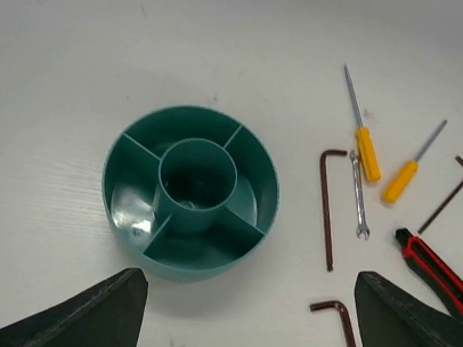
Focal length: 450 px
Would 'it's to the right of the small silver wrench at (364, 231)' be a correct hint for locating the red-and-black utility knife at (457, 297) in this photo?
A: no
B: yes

B

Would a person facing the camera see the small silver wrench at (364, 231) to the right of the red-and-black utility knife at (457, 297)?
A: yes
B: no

A

